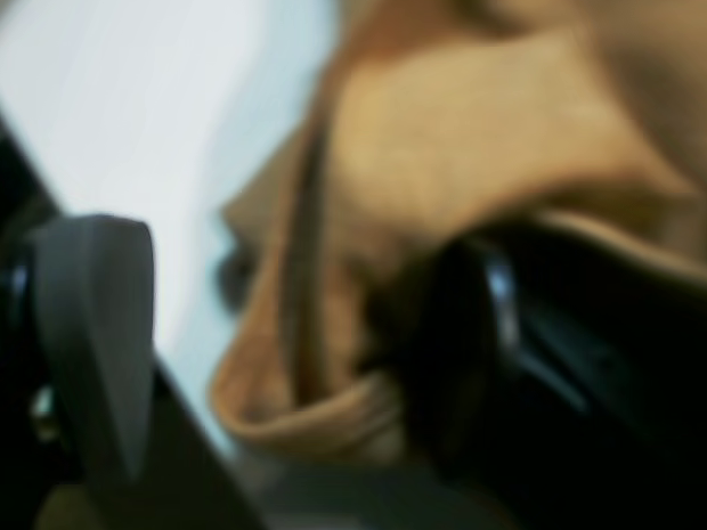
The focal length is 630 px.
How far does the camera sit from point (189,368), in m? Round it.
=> ~0.15 metres
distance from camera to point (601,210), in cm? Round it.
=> ~11 centimetres
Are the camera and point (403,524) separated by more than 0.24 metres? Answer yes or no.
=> no
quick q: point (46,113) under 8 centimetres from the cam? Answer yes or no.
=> no
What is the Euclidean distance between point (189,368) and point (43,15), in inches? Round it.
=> ~5 inches
